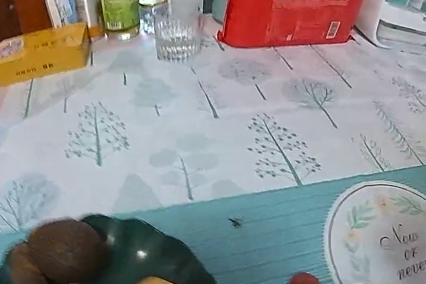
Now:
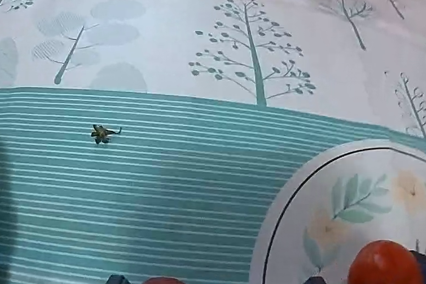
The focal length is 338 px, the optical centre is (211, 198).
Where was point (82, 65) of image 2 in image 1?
[199, 185]
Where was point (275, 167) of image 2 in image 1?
[319, 215]
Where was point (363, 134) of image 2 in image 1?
[351, 183]
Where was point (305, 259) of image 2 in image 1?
[347, 251]
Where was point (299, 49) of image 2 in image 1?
[303, 143]
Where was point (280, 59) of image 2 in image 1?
[297, 153]
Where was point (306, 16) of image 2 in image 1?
[298, 116]
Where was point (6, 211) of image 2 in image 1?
[206, 273]
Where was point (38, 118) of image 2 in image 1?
[194, 222]
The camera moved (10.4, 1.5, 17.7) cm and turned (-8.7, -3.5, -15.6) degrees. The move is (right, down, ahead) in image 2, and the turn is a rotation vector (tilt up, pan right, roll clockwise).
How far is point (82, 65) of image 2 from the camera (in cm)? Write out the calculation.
In image 1: (199, 185)
Lens distortion: too large to triangulate
Depth ≈ 19.5 cm
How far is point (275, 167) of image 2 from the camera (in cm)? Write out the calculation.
In image 1: (319, 215)
Lens distortion: too large to triangulate
Depth ≈ 17.7 cm
